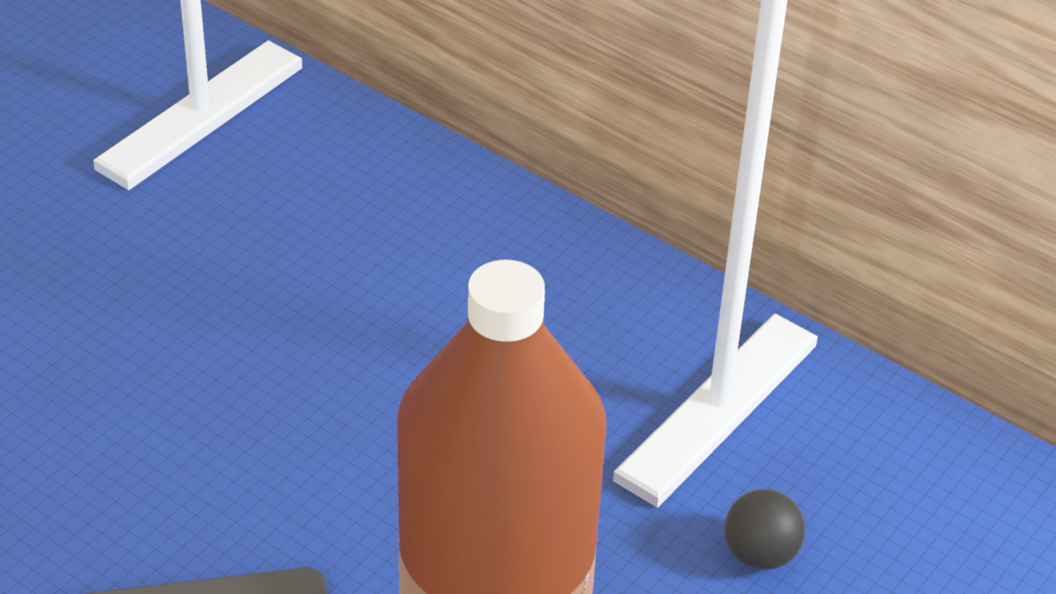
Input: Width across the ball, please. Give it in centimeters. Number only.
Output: 4.2
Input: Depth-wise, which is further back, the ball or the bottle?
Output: ball
